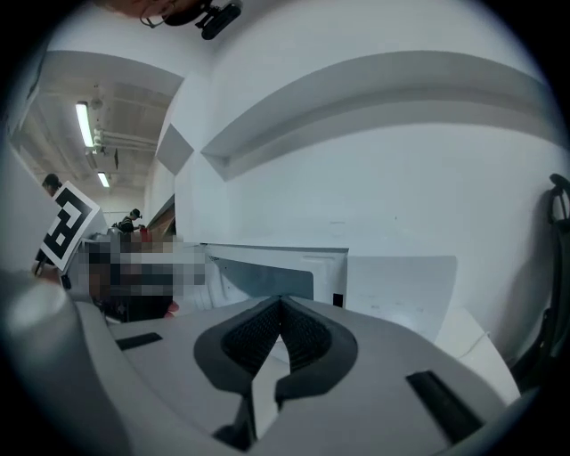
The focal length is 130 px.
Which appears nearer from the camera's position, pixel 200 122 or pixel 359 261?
pixel 359 261

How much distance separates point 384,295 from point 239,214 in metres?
0.670

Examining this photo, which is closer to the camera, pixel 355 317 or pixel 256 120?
pixel 355 317

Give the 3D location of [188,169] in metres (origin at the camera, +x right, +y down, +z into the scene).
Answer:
(-0.534, -0.320, 0.625)

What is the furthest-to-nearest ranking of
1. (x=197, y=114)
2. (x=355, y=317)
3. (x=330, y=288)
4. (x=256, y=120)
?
(x=197, y=114), (x=256, y=120), (x=330, y=288), (x=355, y=317)

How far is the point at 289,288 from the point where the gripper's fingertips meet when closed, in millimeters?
394

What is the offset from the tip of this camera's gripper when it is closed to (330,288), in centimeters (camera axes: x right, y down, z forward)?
(6.2, 1.8, 3.8)

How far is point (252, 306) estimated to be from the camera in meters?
0.089

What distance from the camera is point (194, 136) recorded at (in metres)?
0.558

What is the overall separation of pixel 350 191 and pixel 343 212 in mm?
67

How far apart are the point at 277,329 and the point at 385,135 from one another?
521mm

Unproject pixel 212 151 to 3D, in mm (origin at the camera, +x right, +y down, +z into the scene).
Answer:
(-389, -409, 625)

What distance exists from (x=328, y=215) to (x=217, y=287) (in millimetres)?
390

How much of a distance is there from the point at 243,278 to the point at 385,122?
679mm

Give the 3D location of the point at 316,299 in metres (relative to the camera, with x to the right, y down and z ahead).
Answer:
(0.041, 0.092, 0.155)

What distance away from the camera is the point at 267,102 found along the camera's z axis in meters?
0.369

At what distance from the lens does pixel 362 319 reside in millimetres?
67

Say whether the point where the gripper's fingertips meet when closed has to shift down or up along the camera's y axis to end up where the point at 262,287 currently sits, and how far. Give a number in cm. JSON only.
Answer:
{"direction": "down", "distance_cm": 16.9}

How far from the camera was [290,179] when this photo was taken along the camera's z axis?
1.614 feet

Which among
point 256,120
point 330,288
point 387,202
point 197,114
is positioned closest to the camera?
point 330,288

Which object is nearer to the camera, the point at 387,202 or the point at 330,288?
the point at 330,288

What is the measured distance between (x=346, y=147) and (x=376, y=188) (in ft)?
0.531

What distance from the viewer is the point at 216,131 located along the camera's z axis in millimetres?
492

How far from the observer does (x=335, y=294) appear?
14.2 centimetres

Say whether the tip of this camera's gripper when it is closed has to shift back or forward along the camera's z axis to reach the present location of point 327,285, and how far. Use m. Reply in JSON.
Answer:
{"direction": "forward", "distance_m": 0.041}

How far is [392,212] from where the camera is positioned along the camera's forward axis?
1.042ft

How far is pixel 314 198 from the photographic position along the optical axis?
0.445 metres
